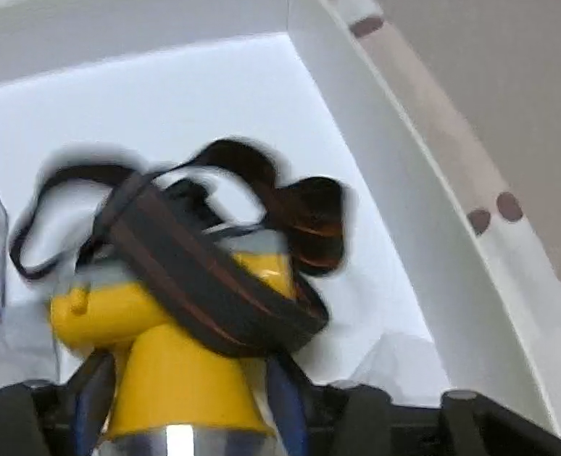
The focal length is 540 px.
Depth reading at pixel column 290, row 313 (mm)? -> 139 mm.
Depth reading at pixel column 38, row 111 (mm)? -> 262 mm.
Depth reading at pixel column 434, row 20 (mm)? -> 353 mm.
